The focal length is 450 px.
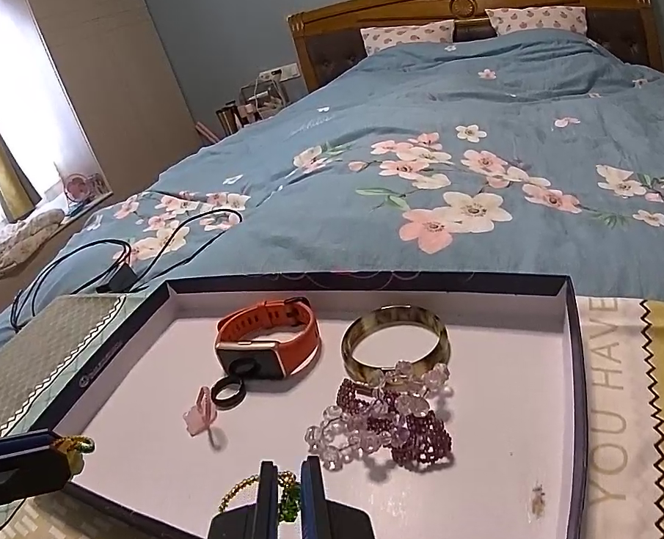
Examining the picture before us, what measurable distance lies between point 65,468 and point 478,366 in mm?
204

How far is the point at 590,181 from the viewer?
25.00 inches

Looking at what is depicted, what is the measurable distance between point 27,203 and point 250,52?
1.530 meters

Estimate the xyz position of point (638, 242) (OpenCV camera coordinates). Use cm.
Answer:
(34.8, -5.0, 42.9)

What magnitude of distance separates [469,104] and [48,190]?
2.380 metres

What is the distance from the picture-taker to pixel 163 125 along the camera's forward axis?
262.2 cm

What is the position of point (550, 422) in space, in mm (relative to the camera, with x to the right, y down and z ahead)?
(105, 67, 187)

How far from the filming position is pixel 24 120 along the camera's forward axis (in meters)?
2.093

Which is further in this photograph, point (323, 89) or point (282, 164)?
point (323, 89)

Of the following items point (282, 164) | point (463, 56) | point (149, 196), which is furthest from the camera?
point (463, 56)

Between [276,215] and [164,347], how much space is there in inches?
12.81

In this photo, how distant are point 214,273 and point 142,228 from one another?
0.487 meters

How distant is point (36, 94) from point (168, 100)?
84.9 cm

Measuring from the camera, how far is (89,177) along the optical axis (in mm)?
2308

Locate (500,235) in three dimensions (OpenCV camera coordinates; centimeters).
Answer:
(18.5, -4.4, 47.4)

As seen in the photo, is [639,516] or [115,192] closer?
[639,516]

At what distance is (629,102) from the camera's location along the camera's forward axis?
3.278 feet

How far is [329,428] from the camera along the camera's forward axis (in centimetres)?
21.5

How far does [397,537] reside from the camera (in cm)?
15.6

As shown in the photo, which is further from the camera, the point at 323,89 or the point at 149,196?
the point at 323,89

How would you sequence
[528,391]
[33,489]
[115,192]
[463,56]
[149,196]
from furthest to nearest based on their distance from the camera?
[115,192] > [463,56] > [149,196] > [528,391] > [33,489]

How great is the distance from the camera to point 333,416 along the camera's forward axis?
8.40 inches

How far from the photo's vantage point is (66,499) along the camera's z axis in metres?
0.207
